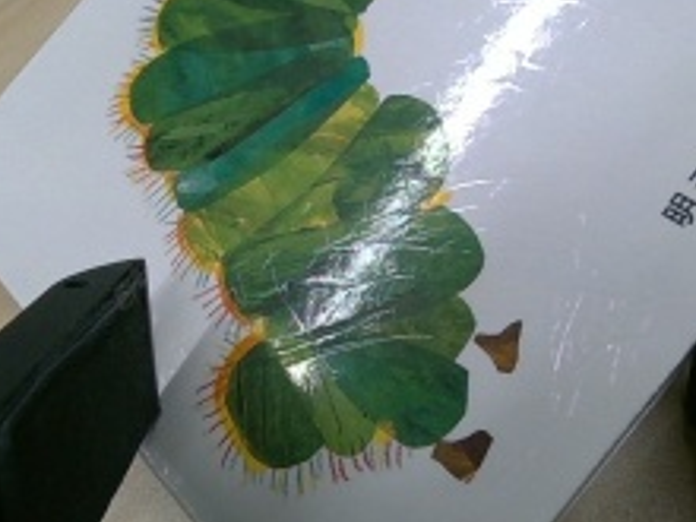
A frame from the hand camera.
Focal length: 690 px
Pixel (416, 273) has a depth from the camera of 9 cm.
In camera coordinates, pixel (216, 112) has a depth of 11 cm.
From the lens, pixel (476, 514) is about 8 cm away.
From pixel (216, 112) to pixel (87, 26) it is 4 cm.
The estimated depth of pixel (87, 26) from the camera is 13 cm.
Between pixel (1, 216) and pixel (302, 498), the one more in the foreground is pixel (302, 498).
